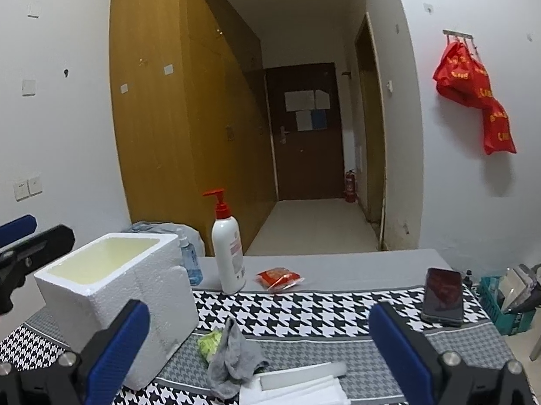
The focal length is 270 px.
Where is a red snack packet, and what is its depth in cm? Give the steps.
Position in the image: (275, 279)
Edge pixels: (262, 284), (296, 273)
Size in pixels = sqrt((296 - 262)^2 + (284 - 273)^2) = 36 px
Actual size ≈ 7.0 cm
Distance = focal length * actual size / size in pixels = 270 * 7.0 / 36 = 52.5 cm
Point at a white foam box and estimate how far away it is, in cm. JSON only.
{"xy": [85, 287], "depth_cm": 24.1}
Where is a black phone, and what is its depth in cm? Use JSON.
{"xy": [442, 305], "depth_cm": 34.8}
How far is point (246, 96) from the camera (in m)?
2.611
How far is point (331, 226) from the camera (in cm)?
284.1
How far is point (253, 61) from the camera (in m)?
2.945
